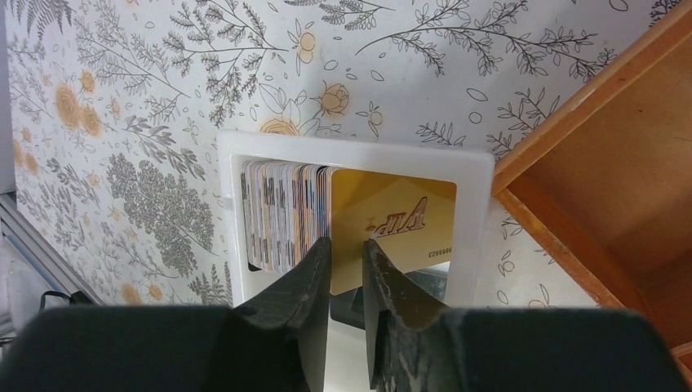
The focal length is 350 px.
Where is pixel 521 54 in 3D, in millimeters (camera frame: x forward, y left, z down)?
(163, -80, -68)

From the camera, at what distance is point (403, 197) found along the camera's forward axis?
5.84 inches

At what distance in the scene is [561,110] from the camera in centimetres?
13.5

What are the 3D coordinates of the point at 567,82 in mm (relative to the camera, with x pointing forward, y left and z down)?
(157, -98, -53)

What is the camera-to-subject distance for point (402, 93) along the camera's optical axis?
0.635 ft

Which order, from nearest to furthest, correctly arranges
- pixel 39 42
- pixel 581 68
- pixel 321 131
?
pixel 581 68 < pixel 321 131 < pixel 39 42

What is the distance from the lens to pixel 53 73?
0.357 meters

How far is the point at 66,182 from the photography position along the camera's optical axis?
408mm

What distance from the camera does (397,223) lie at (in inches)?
5.99

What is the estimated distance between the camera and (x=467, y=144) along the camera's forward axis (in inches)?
7.26

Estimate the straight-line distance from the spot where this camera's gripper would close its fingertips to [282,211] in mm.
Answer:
33

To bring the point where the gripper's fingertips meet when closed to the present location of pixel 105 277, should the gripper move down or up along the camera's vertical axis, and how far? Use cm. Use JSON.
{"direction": "down", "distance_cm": 7.6}

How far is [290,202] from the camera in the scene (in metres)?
0.153

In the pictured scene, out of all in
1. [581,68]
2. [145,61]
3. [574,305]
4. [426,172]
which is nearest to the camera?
[426,172]

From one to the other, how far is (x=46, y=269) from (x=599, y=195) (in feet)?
2.130

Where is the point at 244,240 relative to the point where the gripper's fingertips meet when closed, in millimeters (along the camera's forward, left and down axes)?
(23, 51, 2)

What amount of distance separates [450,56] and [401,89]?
0.098 feet

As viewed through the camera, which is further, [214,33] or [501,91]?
[214,33]

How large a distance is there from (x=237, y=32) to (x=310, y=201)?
0.154 meters

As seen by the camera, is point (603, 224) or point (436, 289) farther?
point (436, 289)

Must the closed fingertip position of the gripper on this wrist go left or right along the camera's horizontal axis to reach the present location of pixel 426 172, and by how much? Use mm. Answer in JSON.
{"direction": "right", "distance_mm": 27}

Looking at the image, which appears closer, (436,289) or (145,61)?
(436,289)

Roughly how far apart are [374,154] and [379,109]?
0.083 metres

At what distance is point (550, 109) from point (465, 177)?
0.082m

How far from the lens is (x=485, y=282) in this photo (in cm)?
20.0

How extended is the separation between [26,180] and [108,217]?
18.3cm

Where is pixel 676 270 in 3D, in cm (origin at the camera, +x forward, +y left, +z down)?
(15.3, -14.3, 3.1)
